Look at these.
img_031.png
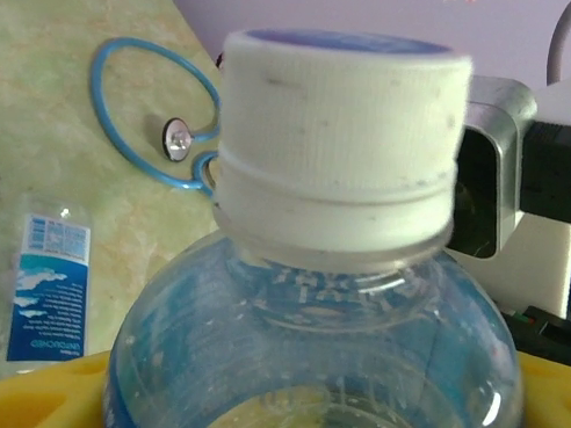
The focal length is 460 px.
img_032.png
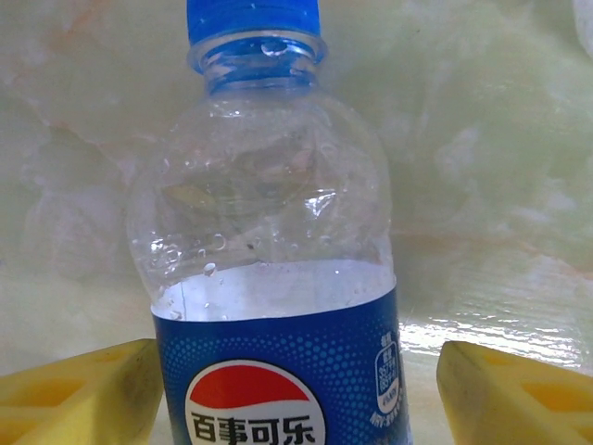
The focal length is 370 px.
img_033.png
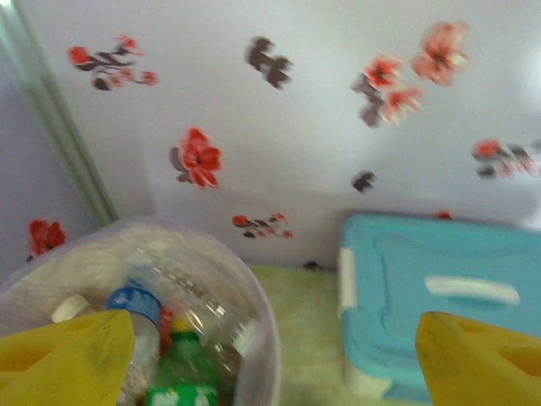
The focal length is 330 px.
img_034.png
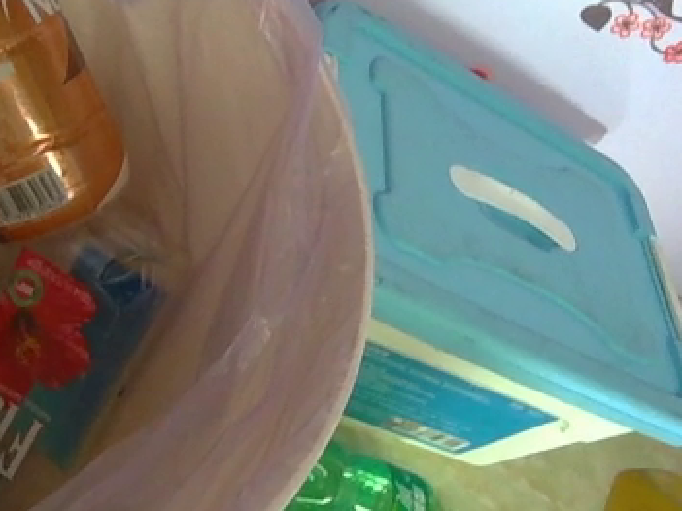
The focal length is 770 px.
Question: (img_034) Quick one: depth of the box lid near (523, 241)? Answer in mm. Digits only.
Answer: 513

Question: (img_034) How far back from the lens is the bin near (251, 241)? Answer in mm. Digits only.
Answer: 217

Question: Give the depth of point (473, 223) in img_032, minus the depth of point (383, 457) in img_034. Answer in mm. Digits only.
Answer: -486

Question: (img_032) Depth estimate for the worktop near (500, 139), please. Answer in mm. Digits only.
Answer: 101

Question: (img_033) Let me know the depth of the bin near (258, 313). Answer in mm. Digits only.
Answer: 280

